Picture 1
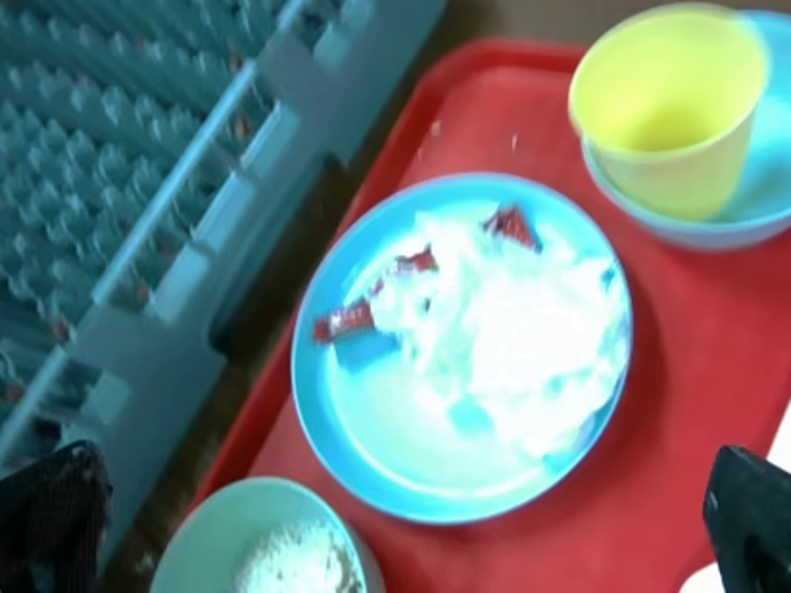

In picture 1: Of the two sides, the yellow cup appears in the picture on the right.
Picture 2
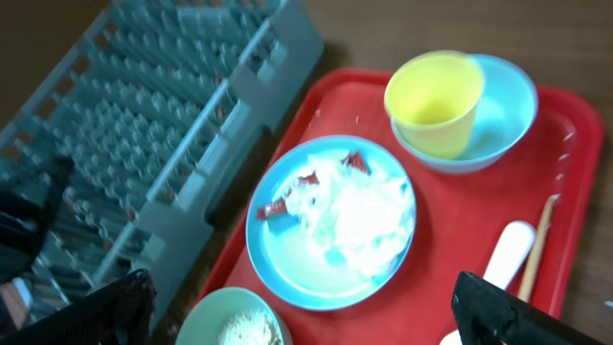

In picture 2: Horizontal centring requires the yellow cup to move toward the left.
